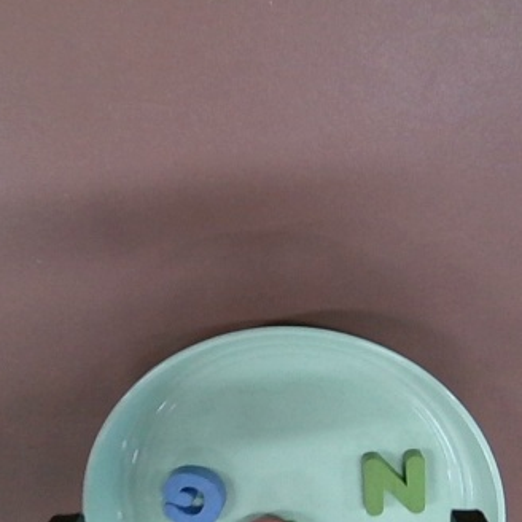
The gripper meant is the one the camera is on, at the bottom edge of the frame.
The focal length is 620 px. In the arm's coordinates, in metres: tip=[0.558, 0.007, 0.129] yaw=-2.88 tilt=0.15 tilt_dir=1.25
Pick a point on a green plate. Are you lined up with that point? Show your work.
Green plate: pixel (276, 406)
Where the gripper would land: (306, 358)
Offset right in the picture ≈ -0.015 m
Offset up in the picture ≈ -0.025 m
Picture right, in the arm's axes = (cos(yaw), sin(yaw)) = (cos(-2.88), sin(-2.88)) = (-0.966, -0.259)
Picture up, in the arm's axes = (-sin(yaw), cos(yaw)) = (0.259, -0.966)
Move = offset right × picture right + offset up × picture up = -0.015 × (-0.966, -0.259) + (-0.025) × (0.259, -0.966) = (0.008, 0.028) m
Target = tip + move = (0.558, 0.007) + (0.008, 0.028) = (0.566, 0.035) m
Length of the move = √(0.008² + 0.028²) = 0.029 m
Lined up (within 0.02 m)? 0.029 ≥ 0.02, so no
